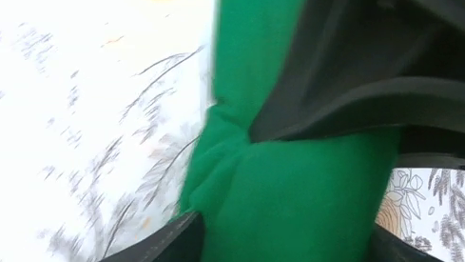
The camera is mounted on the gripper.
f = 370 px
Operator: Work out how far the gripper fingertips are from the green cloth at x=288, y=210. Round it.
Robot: 4 cm.
